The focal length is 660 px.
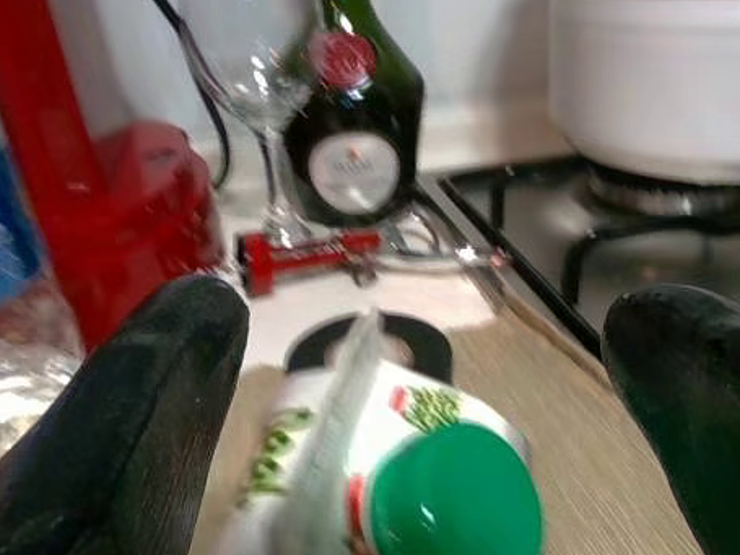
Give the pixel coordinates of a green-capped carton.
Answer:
(417,529)

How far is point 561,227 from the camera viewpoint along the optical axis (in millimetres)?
391

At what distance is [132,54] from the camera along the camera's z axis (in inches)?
17.30

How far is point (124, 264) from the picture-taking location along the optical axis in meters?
0.325

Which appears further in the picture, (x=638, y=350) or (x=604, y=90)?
(x=604, y=90)

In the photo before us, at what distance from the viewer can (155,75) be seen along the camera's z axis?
455 mm

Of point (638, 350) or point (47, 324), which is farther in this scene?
point (47, 324)

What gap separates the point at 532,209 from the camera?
423 mm

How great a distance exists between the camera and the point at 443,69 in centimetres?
52.5

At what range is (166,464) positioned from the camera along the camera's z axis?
0.070 meters

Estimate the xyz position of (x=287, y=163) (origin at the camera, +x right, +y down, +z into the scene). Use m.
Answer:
(-0.055, -0.074, 0.426)

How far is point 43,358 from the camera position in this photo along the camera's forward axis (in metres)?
0.190

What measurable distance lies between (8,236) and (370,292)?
0.687 feet

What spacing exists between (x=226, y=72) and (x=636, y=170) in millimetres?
261

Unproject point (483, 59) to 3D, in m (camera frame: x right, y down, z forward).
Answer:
(0.092, -0.177, 0.526)

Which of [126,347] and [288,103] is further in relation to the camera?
[288,103]

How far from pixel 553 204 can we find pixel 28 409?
334 mm

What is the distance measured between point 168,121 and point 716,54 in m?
0.357
